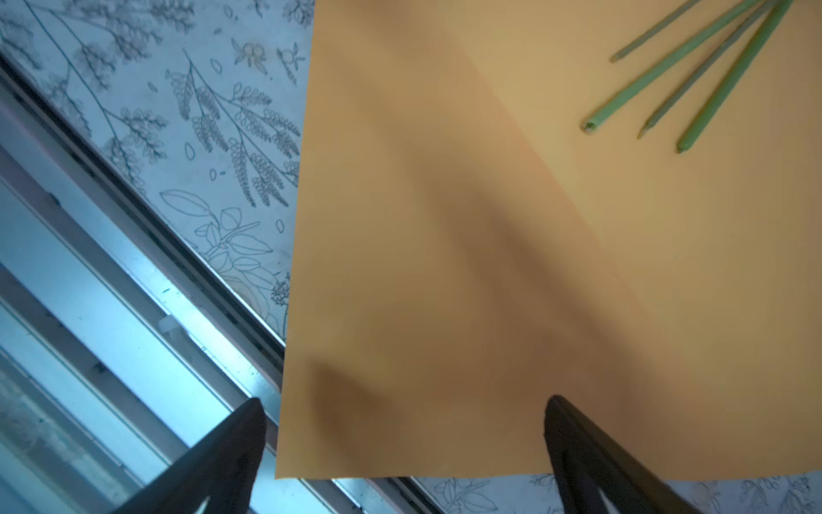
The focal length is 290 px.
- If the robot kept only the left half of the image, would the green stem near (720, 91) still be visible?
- no
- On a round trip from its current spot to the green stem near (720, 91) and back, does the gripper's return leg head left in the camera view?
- yes
